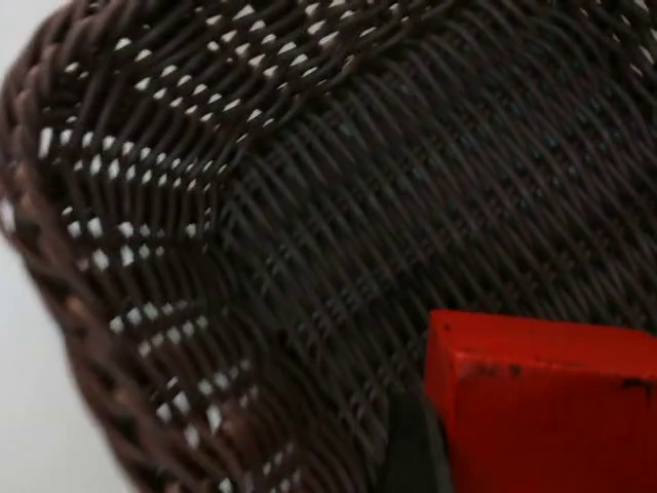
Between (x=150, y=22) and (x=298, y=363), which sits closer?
(x=150, y=22)

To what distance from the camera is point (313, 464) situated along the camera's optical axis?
16.3 centimetres

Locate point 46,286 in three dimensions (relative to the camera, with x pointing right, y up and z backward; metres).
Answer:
(-0.062, -0.005, -0.140)

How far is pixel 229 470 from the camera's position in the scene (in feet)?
0.456

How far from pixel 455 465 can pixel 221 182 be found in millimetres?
112

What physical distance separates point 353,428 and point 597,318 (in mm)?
73

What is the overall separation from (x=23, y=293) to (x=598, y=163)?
17.9 centimetres

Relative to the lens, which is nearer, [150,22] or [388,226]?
[150,22]

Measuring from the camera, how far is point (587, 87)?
0.573ft

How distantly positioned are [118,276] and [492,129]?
108mm

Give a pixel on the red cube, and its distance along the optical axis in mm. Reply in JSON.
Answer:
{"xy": [544, 401], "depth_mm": 101}

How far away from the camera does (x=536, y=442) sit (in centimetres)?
10.1

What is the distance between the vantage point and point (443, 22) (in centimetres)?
18.1

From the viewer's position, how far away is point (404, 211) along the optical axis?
0.584 ft

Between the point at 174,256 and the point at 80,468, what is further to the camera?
the point at 80,468

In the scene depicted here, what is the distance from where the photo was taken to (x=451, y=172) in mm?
177

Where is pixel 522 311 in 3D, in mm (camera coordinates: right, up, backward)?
(54, -13, -173)

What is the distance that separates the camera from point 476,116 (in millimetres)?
178
